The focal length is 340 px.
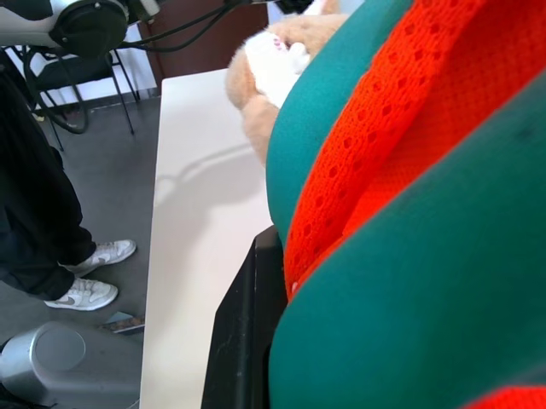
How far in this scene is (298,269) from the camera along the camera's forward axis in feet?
0.196

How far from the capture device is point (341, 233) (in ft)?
0.195

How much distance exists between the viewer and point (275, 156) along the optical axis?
2.79 inches

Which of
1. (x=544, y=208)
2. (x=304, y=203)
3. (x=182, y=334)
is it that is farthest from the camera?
(x=182, y=334)

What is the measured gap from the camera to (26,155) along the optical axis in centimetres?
80.4

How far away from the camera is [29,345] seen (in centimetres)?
30.6

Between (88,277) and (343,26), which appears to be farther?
(88,277)

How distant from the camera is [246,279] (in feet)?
0.223

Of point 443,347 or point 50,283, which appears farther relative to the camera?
point 50,283

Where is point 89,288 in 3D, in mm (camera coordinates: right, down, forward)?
(-518, 244, 963)

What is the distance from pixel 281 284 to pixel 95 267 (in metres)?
1.154

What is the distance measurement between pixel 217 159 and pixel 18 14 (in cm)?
22.5

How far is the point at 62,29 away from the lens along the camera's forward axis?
274 millimetres

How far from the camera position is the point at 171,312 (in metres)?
0.273

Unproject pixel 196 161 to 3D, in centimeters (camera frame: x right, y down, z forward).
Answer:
(-8.9, -5.3, 41.9)

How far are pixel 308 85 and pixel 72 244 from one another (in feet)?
3.570

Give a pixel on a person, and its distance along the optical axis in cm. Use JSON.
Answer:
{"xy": [34, 212], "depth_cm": 83.7}

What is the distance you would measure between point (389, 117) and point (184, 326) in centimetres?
24.9
